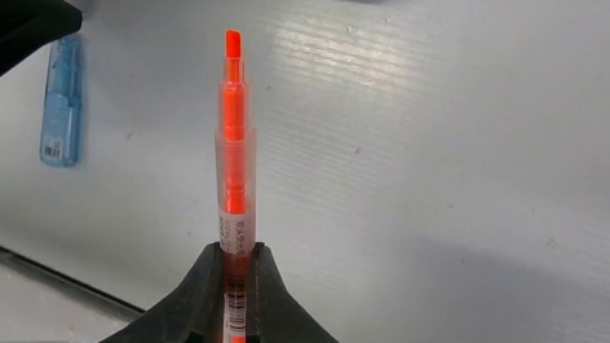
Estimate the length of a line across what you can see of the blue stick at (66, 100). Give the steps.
Real span ≈ 2.4 cm
Edge pixels: (44, 99), (82, 101)
Apparent span = sqrt((82 - 44)^2 + (101 - 99)^2) = 38 px
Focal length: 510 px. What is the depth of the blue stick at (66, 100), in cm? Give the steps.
Depth = focal length * real span / apparent span = 510 * 2.4 / 38 = 32.2 cm
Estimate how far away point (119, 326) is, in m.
0.340
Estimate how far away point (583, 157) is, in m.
0.226
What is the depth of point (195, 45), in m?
0.296
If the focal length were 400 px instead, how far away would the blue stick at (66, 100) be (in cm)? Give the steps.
Depth = focal length * real span / apparent span = 400 * 2.4 / 38 = 25.3 cm
